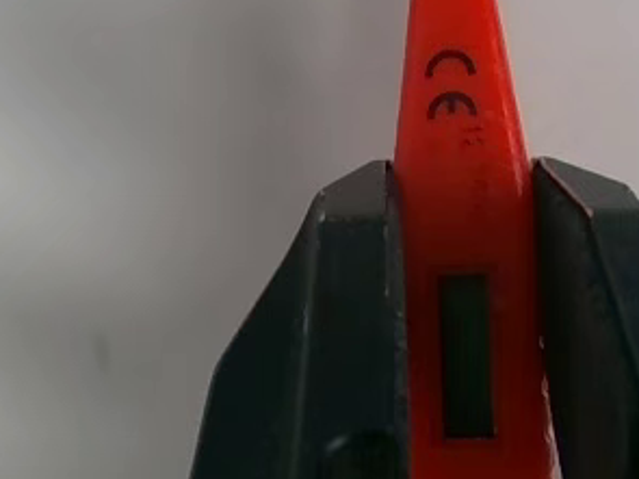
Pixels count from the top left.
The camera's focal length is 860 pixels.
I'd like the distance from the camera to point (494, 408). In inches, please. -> Approx. 3.4 inches
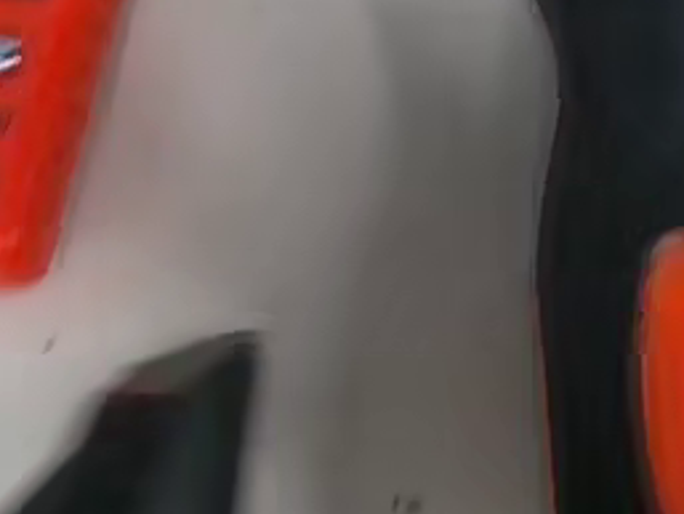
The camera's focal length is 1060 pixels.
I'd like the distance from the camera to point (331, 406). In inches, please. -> Approx. 4.2 inches
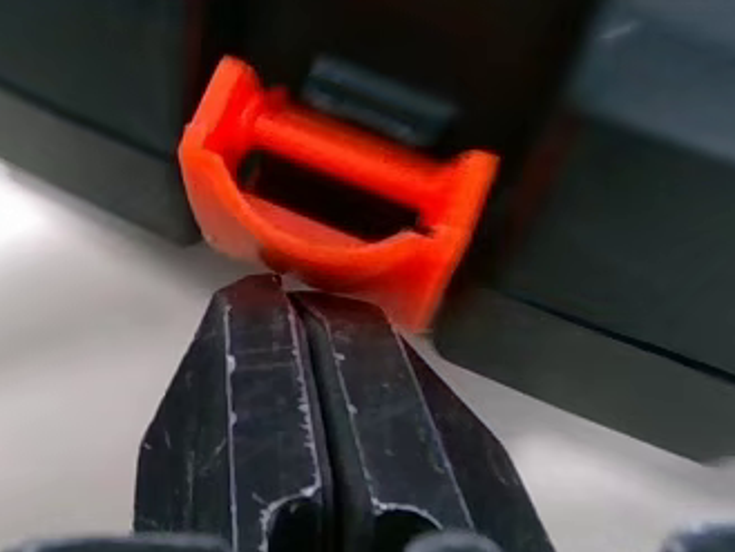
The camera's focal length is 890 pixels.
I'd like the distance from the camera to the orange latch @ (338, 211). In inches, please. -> Approx. 3.5 inches
